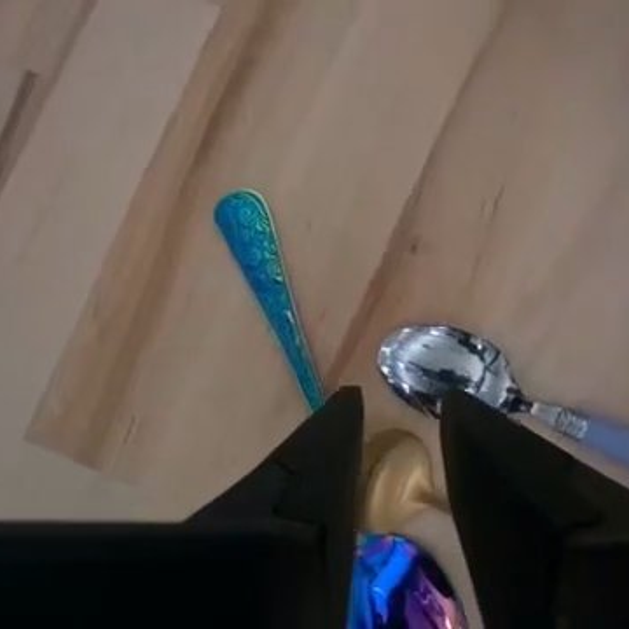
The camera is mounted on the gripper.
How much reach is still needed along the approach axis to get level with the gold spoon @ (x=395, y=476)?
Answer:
3.1 in
